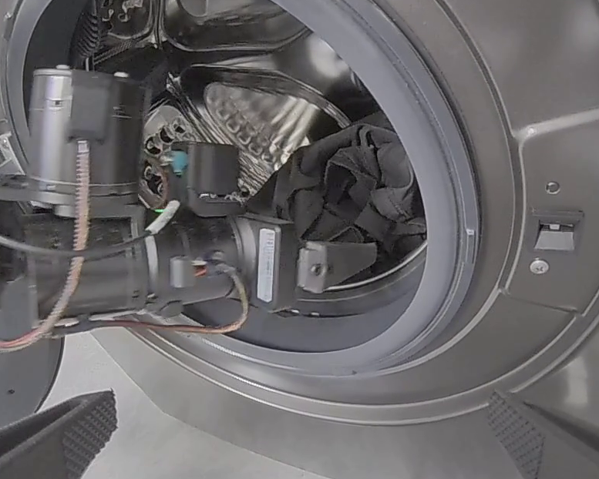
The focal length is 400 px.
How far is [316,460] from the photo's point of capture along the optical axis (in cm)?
47.5

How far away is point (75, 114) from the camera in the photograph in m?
0.169

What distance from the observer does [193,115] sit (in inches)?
22.18

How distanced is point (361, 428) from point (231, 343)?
5.51 inches

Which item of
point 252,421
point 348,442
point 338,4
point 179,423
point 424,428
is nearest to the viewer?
point 338,4

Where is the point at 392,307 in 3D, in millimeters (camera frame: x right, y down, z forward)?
(66, 49, 283)

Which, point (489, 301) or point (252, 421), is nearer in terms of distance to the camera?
point (489, 301)

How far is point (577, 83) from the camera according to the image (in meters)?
0.110

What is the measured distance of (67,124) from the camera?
169 millimetres

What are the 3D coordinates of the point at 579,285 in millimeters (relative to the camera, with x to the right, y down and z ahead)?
(127, 23, 161)

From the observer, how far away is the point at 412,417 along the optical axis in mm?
299

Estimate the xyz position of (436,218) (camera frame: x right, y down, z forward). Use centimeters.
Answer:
(5.9, -0.9, 16.7)

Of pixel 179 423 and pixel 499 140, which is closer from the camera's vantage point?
pixel 499 140

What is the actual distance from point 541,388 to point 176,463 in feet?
1.878

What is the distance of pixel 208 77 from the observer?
51.7cm

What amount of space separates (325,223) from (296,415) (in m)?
0.192

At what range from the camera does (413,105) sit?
0.450ft

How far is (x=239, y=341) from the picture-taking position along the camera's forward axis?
345mm

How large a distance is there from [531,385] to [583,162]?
0.150 metres

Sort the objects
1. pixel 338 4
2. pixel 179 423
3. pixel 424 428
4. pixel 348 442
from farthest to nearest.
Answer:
1. pixel 179 423
2. pixel 348 442
3. pixel 424 428
4. pixel 338 4

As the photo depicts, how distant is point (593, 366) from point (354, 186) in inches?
9.72

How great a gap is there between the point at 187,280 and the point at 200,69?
0.396 metres

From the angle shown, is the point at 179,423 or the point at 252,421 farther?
the point at 179,423
